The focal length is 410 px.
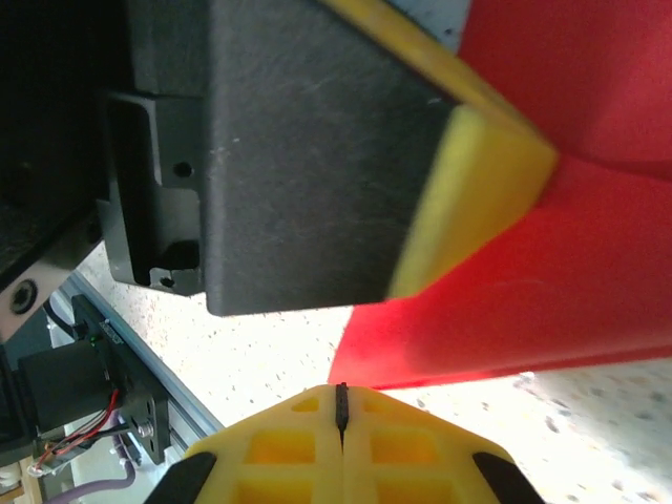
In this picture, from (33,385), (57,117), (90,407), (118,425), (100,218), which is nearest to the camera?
(57,117)

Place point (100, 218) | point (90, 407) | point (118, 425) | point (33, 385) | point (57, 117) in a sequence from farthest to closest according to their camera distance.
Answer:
point (118, 425) > point (90, 407) > point (33, 385) > point (100, 218) > point (57, 117)

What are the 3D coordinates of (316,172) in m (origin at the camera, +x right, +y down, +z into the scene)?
(-0.003, -0.012, 0.060)

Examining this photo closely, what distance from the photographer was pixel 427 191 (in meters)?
0.061

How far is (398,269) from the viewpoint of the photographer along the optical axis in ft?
0.229

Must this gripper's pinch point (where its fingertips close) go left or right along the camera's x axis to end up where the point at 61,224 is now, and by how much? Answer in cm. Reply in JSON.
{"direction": "left", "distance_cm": 4.8}

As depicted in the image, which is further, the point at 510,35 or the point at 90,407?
the point at 90,407

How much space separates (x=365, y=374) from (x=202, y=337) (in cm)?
12.6

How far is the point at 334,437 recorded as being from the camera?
0.067 meters

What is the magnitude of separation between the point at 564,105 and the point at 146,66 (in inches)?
3.11

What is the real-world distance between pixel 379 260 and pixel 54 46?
53 mm

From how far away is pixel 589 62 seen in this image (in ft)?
0.263

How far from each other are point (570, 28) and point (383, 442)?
8.7 centimetres

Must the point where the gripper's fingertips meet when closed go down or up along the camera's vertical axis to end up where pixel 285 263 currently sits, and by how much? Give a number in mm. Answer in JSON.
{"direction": "up", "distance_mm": 33}

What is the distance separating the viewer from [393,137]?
5.6 cm

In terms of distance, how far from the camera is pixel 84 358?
33.1 centimetres

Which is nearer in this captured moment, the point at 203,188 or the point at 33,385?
the point at 203,188

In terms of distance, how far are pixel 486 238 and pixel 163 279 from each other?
66 mm

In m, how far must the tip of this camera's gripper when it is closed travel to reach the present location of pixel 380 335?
0.043

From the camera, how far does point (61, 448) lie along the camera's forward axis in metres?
0.312

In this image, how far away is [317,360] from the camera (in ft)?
0.529

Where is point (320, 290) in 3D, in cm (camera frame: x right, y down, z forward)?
(-0.3, 0.6, 7.4)

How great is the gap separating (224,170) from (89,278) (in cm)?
40.1

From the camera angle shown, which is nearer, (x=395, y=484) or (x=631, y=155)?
(x=395, y=484)

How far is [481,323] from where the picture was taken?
10.7 centimetres

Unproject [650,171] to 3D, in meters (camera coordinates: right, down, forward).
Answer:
(0.059, -0.016, 0.076)

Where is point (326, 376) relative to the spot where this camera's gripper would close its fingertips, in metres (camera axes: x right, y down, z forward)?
(-0.006, 0.012, 0.066)
